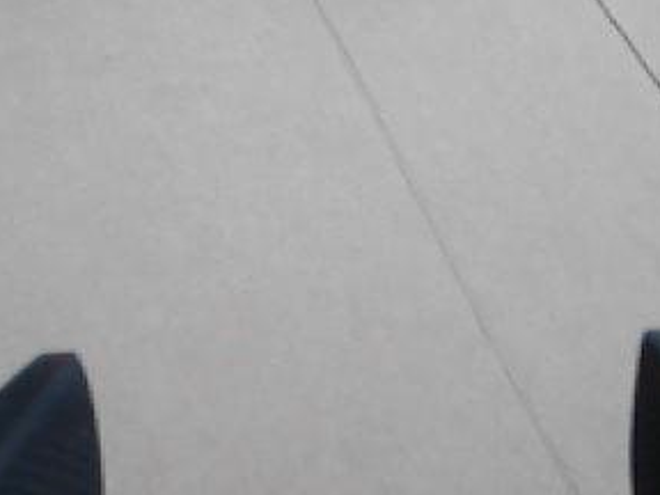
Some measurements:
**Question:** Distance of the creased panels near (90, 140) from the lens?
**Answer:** 12.5 inches

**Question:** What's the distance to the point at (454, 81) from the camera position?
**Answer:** 14.0 inches

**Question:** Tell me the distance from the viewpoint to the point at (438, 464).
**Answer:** 11.2 inches

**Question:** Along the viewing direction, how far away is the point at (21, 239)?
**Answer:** 11.7 inches

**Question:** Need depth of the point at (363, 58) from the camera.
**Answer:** 13.9 inches

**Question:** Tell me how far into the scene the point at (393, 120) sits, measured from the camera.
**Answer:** 13.4 inches

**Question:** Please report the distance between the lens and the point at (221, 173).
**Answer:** 12.6 inches

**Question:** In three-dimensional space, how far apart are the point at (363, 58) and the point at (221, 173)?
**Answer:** 2.6 inches

